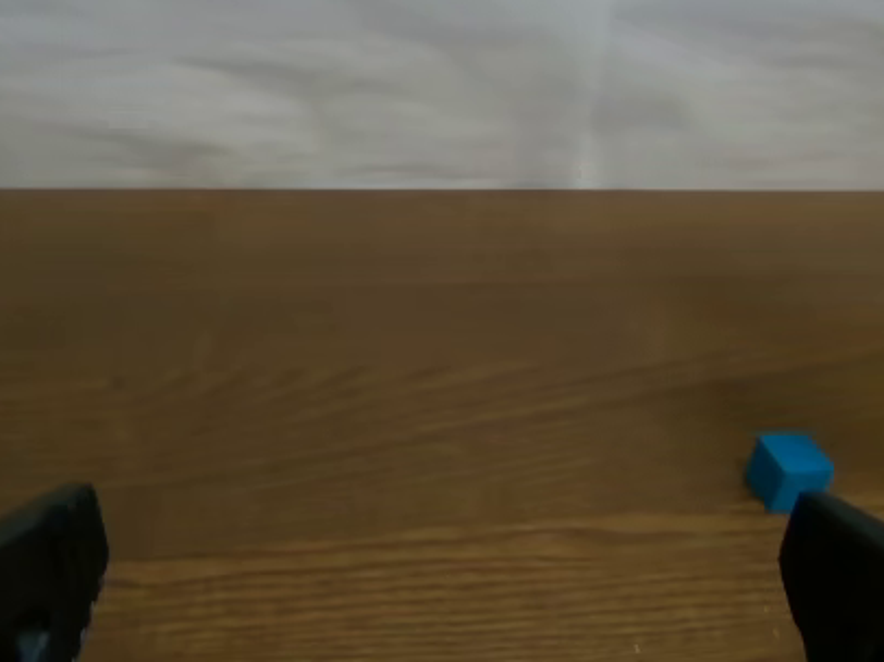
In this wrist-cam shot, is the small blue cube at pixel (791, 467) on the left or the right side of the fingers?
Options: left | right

right

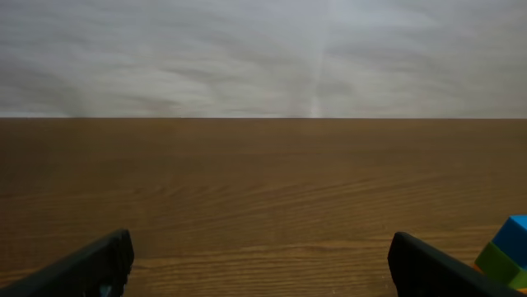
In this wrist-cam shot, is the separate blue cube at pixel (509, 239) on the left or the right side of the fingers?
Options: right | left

right

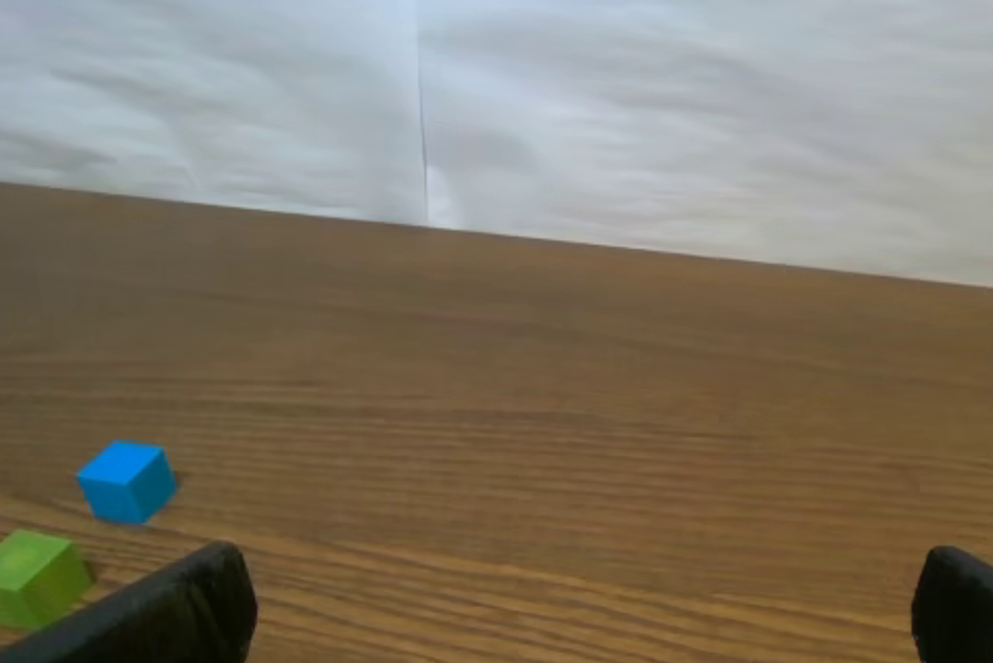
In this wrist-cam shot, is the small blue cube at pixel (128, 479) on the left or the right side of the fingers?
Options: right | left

left

